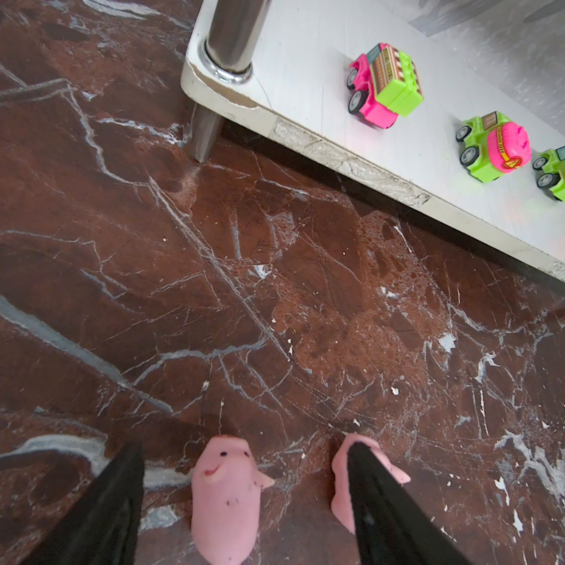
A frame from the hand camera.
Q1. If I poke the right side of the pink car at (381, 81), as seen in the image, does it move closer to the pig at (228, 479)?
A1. yes

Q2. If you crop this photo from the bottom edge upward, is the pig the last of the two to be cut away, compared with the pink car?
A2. no

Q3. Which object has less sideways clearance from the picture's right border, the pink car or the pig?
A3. the pink car

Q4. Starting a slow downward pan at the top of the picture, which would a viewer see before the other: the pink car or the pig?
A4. the pink car

